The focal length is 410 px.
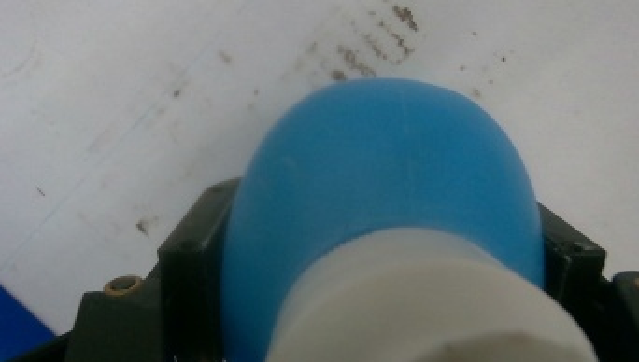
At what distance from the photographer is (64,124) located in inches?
8.46

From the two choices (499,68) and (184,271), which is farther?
(499,68)

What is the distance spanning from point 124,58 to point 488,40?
0.617 ft

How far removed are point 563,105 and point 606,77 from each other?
26 millimetres

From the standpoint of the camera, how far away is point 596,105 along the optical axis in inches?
8.51

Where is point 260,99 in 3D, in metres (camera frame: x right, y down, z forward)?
(-0.031, -0.042, 0.214)

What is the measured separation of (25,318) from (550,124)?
12.15 inches

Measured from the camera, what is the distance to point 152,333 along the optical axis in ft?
0.201

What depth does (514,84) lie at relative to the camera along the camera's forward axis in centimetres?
21.4

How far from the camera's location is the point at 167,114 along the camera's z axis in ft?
0.704

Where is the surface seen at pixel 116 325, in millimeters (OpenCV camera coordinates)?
(-32, 23, 63)

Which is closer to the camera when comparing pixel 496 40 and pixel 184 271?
pixel 184 271

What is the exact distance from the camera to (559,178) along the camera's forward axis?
221 millimetres

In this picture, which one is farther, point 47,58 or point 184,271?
point 47,58

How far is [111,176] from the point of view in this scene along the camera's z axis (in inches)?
8.61

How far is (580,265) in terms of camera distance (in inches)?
2.96

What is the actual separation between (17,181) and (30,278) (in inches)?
2.18

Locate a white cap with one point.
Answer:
[428,342]
